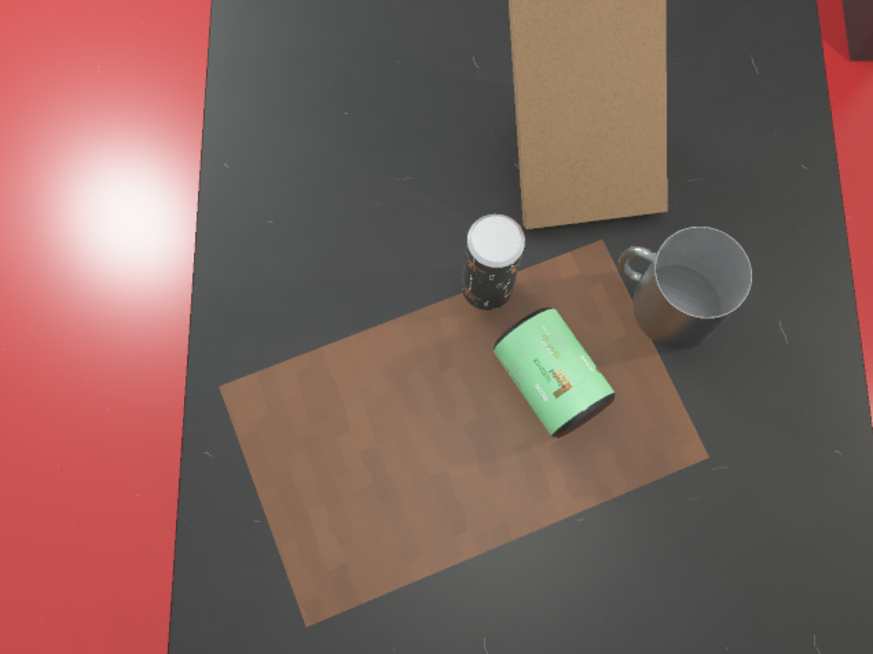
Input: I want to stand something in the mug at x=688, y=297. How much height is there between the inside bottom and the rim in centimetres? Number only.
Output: 10.2
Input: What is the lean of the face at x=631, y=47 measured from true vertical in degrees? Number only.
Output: 49
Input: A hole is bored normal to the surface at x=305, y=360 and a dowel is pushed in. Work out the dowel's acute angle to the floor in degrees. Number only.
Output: 89
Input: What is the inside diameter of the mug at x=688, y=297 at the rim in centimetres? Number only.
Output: 9.0
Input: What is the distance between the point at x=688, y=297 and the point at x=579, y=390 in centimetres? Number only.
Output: 18.9
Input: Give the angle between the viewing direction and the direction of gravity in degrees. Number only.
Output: 17
